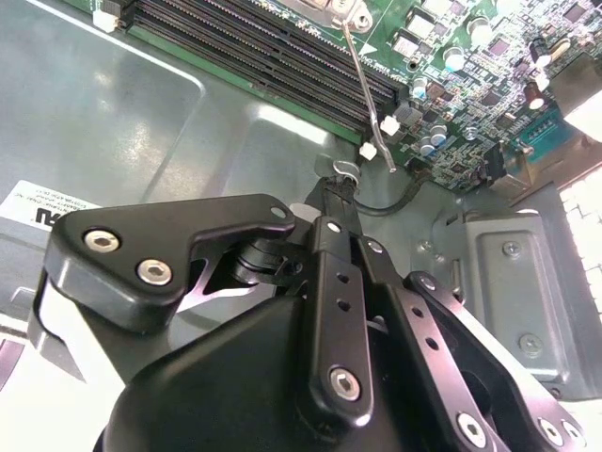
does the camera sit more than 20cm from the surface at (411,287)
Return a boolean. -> False
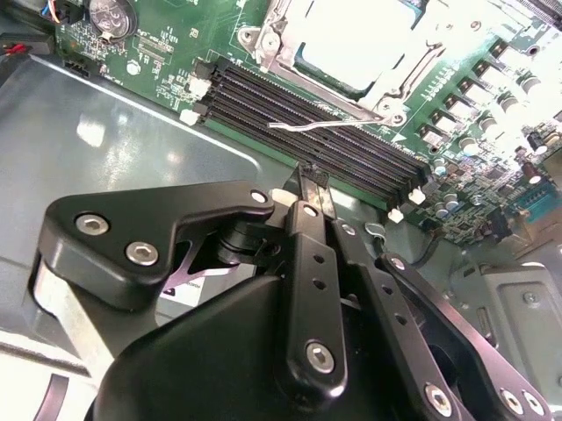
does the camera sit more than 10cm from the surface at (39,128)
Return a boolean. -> True
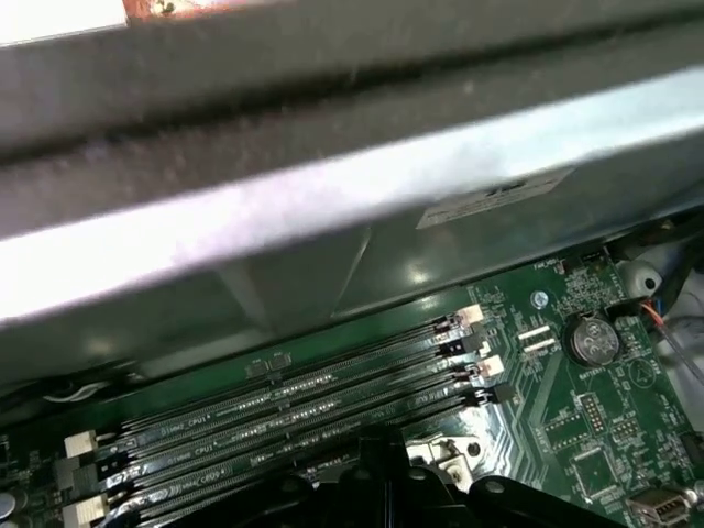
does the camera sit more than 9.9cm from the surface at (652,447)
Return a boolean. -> True
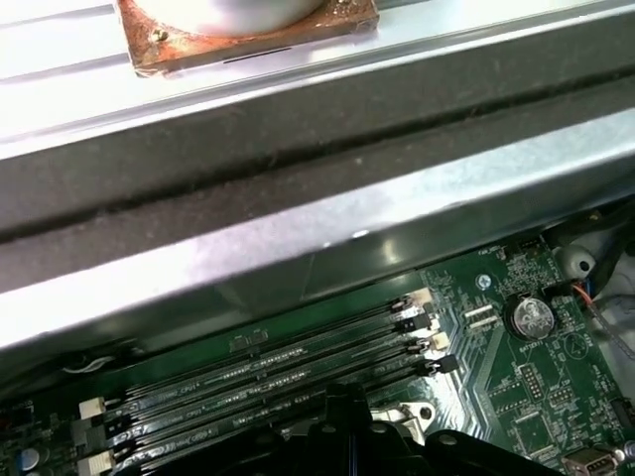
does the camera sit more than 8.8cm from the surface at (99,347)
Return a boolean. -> True
